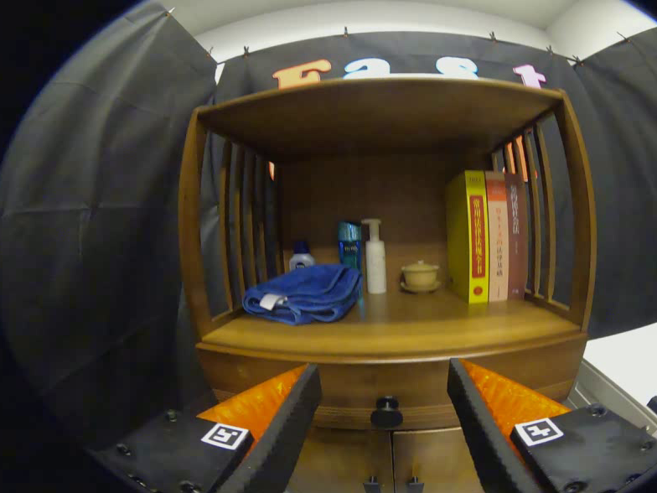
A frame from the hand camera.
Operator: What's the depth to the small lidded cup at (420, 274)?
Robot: 55.0 centimeters
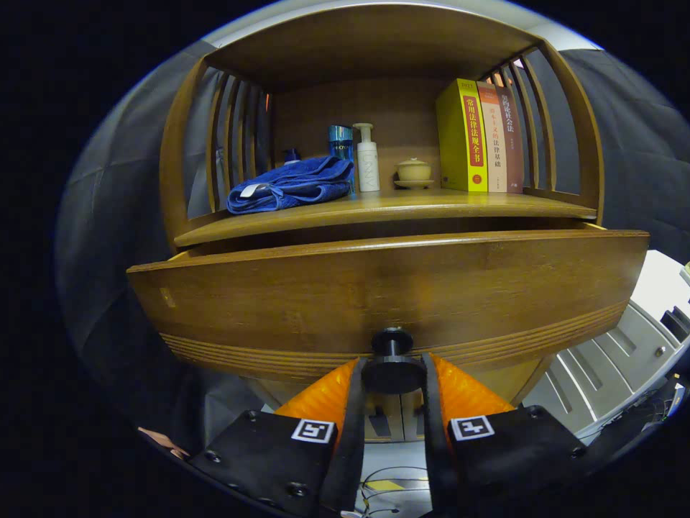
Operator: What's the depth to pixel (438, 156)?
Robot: 48.8 centimeters
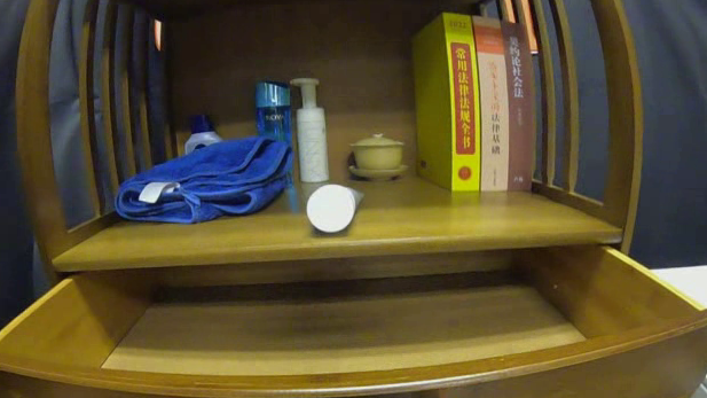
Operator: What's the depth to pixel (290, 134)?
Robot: 57.5 centimeters
